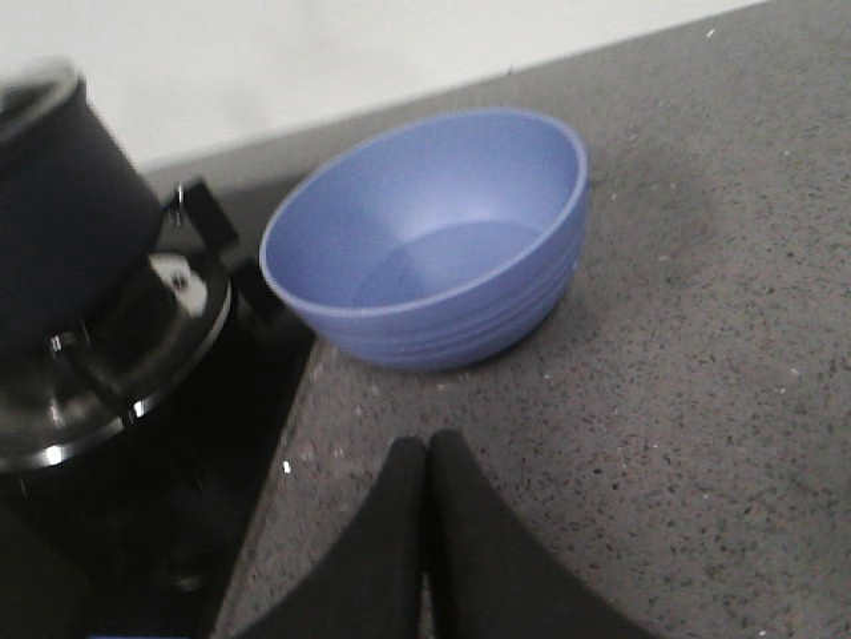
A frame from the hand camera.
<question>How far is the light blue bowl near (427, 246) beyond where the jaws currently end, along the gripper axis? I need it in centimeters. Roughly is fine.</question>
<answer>Approx. 23 cm.</answer>
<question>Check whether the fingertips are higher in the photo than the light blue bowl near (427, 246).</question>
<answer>No.</answer>
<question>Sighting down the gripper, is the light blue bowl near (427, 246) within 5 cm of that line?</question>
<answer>Yes</answer>
